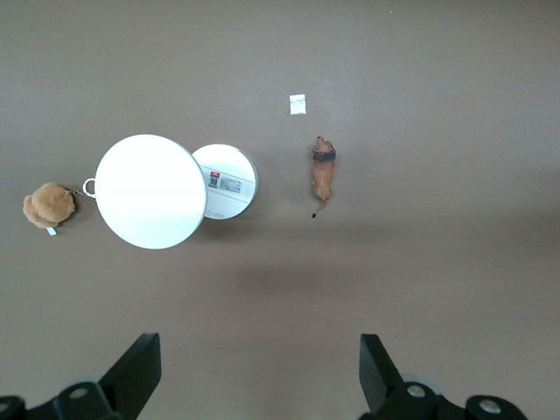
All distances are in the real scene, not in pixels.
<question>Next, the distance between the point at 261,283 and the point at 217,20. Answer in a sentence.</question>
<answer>The point at 261,283 and the point at 217,20 are 0.428 metres apart.</answer>
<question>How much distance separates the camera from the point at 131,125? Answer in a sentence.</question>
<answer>The distance from the camera to the point at 131,125 is 0.552 metres.</answer>
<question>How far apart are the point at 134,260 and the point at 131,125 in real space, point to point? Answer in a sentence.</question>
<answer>The real-world distance between the point at 134,260 and the point at 131,125 is approximately 0.230 metres.</answer>
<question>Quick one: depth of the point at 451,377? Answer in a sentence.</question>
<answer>The camera is separated from the point at 451,377 by 0.602 metres.</answer>
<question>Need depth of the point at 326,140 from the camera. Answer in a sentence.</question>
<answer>The distance between the lens and the point at 326,140 is 0.542 metres.</answer>
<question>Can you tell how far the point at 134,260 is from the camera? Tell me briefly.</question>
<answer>The point at 134,260 sits 0.592 metres from the camera.</answer>
